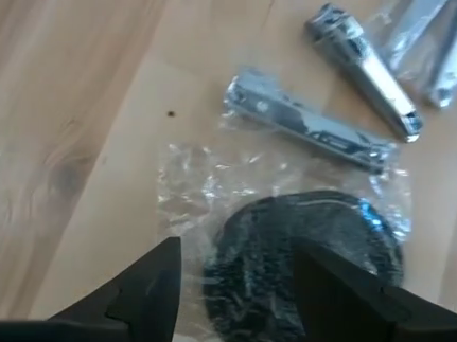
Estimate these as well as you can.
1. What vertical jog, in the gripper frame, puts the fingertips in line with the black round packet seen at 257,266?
down: 25 millimeters
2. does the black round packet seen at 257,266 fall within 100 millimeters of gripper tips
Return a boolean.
true
